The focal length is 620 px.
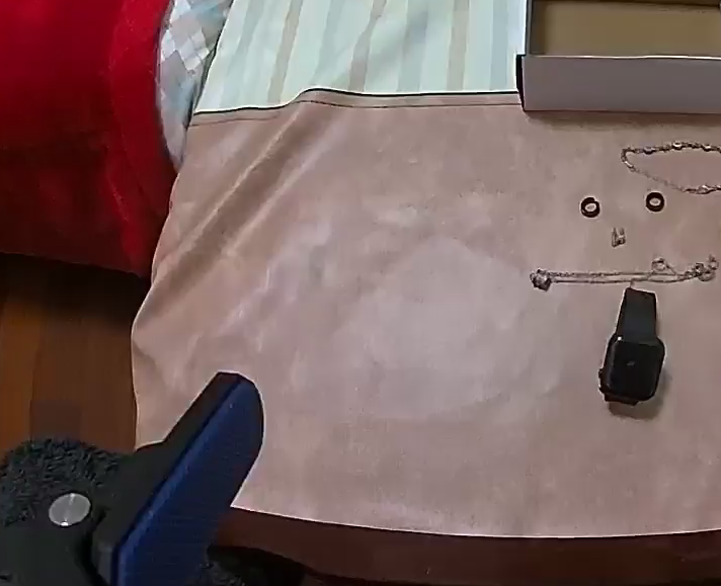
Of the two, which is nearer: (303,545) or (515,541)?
(515,541)

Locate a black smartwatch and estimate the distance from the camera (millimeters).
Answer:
[632,346], 328 millimeters

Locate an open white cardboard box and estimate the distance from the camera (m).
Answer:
[646, 36], 0.432 m

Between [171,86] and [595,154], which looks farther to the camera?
[171,86]

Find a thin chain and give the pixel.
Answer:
(685, 168)

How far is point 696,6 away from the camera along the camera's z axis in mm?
425

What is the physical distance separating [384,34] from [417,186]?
144 mm

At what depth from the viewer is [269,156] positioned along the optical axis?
0.478 meters

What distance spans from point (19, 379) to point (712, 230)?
3.759 ft

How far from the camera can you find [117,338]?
101.7 cm

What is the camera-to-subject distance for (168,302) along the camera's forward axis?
0.470 metres

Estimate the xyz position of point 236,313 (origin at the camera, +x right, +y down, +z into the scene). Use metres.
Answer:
(-0.092, 0.017, 0.455)

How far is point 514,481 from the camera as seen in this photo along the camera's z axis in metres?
0.372

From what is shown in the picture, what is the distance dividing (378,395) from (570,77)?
254mm

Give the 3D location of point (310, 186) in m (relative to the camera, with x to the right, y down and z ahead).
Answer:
(-0.039, -0.079, 0.469)

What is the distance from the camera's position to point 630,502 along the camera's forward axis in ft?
1.141

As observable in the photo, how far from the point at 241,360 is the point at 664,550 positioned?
1.024ft

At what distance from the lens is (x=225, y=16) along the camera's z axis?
55.2cm

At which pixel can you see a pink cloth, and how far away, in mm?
[407,300], 425 mm

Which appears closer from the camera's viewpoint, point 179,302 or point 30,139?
point 179,302

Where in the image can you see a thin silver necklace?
[621, 272]

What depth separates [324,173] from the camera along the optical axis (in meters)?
0.469
